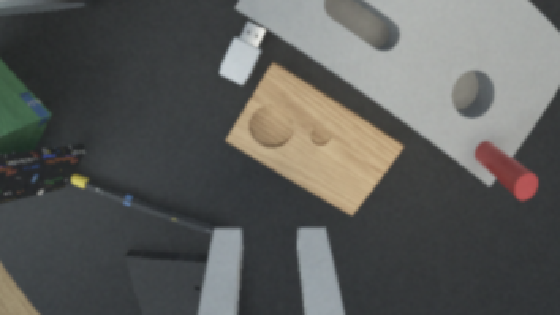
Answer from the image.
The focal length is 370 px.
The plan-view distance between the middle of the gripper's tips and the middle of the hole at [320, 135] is 3 centimeters.
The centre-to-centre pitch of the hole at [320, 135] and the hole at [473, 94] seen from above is 9 centimeters.
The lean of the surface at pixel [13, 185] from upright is 18°.
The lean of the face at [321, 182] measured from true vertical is 90°.
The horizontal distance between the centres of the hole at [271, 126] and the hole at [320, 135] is 3 centimeters.
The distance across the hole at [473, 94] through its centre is 3 centimeters.
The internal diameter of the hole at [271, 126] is 3 centimeters.
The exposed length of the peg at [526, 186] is 5 centimeters.
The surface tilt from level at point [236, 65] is 1°.
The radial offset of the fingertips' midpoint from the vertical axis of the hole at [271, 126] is 2 centimeters.
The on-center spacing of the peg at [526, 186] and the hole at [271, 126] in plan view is 13 centimeters.
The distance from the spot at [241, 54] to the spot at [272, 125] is 5 centimeters.
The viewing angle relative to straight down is 21°.
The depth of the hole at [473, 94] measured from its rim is 2 centimeters.
